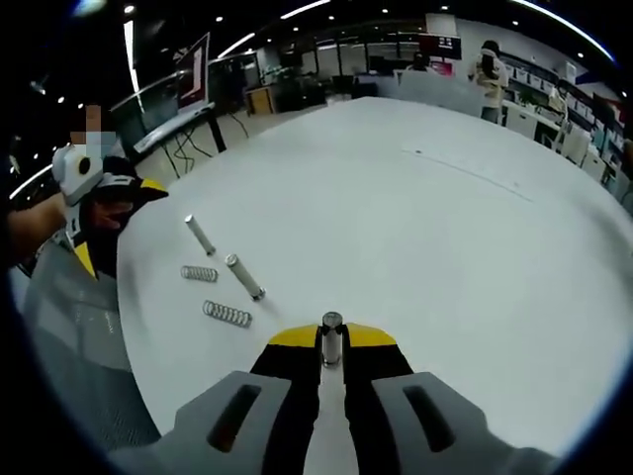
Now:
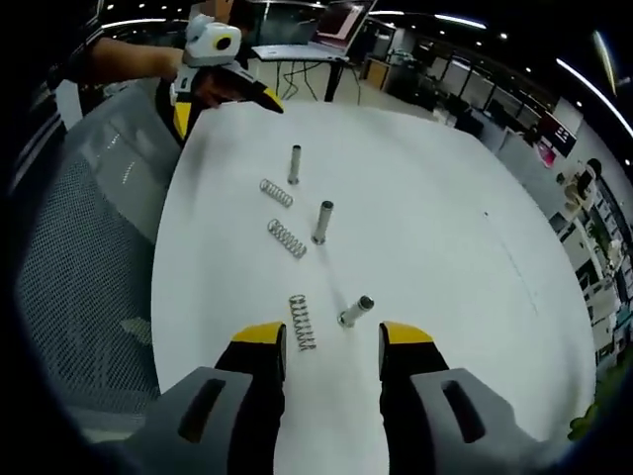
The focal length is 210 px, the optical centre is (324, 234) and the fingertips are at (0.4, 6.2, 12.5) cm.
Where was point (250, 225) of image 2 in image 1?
[191, 317]
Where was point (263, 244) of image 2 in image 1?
[210, 330]
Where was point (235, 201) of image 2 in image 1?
[171, 303]
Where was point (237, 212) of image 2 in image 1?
[176, 313]
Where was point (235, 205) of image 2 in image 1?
[172, 307]
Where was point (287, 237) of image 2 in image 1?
[227, 312]
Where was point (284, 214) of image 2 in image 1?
[214, 290]
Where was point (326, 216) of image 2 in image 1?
[243, 271]
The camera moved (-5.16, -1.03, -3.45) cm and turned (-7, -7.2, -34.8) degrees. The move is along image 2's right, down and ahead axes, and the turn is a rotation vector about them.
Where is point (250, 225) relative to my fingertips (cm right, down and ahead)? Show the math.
Match in image 1: (191, 317)
Lens distortion: too large to triangulate
Estimated depth ≈ 23.6 cm
Right of the camera ≈ -8.7 cm
Down from the camera ≈ -1.1 cm
Offset = (right, down, depth) − fingertips = (-8.7, -1.1, 23.6) − (0.4, 6.2, 12.5) = (-9.1, -7.3, 11.1) cm
Would the fingertips close on that exact spot? no
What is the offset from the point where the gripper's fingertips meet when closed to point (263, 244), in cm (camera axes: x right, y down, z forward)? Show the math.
Match in image 1: (210, 330)
Lens distortion: too large to triangulate
Estimated depth ≈ 22.3 cm
Right of the camera ≈ -6.7 cm
Down from the camera ≈ 1.1 cm
Offset = (right, down, depth) − fingertips = (-6.7, 1.1, 22.3) − (0.4, 6.2, 12.5) = (-7.1, -5.1, 9.8) cm
Would the fingertips close on that exact spot? no
